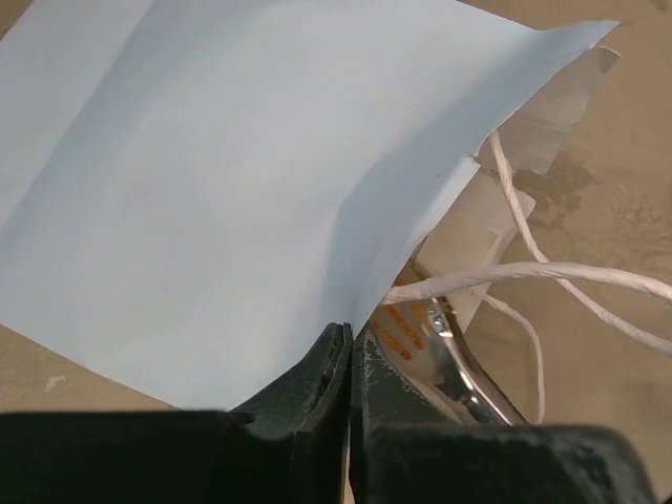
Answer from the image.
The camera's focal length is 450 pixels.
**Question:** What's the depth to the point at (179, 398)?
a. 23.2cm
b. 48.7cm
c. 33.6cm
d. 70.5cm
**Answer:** a

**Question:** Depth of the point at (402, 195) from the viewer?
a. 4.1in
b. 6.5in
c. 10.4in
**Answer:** b

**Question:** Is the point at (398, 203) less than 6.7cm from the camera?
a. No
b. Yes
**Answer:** a

